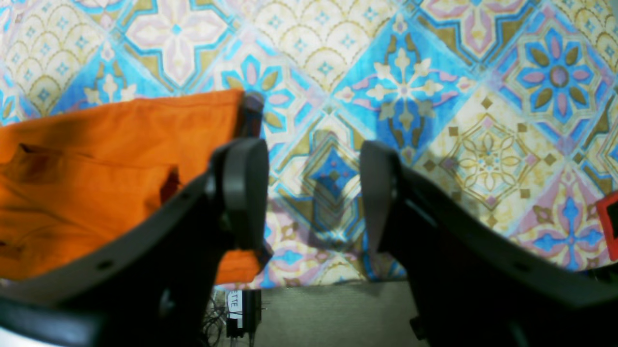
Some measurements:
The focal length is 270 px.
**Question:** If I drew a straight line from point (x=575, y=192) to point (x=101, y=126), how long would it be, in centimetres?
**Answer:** 37.3 centimeters

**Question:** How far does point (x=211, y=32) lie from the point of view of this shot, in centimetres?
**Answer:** 21.4 centimeters

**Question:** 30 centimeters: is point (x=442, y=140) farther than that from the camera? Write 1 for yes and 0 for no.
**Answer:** 0

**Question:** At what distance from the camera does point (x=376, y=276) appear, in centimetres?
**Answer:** 20.8 centimeters

